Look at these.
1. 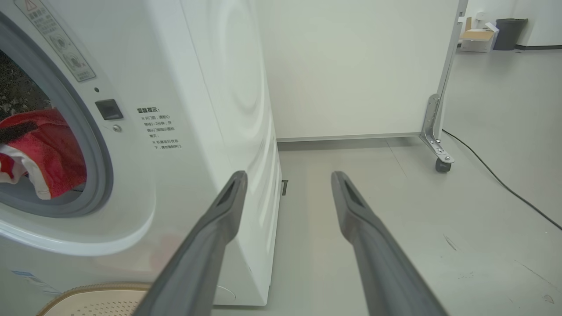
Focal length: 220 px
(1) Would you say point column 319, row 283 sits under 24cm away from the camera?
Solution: No.
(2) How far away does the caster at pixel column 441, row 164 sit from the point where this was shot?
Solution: Somewhere near 74.9cm.
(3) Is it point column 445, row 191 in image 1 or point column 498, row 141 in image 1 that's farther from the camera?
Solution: Point column 498, row 141 in image 1 is the farther one.
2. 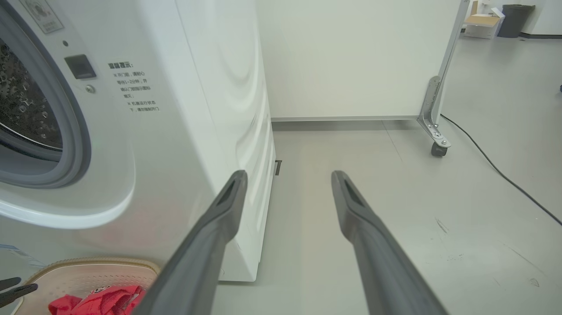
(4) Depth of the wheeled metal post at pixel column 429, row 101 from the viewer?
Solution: About 81.5cm.
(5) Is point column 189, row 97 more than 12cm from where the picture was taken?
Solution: Yes.
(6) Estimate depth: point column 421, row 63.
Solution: Roughly 73.4cm.
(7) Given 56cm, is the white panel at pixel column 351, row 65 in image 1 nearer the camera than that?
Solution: No.
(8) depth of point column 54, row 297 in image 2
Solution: 39.0cm.
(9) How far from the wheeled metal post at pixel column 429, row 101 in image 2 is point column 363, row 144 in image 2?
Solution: I get 29.7cm.
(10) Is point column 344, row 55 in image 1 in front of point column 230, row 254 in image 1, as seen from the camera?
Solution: No.
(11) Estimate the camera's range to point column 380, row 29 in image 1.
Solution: Estimated at 67.9cm.
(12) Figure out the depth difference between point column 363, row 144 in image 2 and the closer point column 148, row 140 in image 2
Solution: Roughly 63.3cm farther from the camera.
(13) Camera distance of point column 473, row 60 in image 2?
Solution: Approximately 154.5cm.
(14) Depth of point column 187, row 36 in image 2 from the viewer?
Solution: I'd estimate 20.4cm.
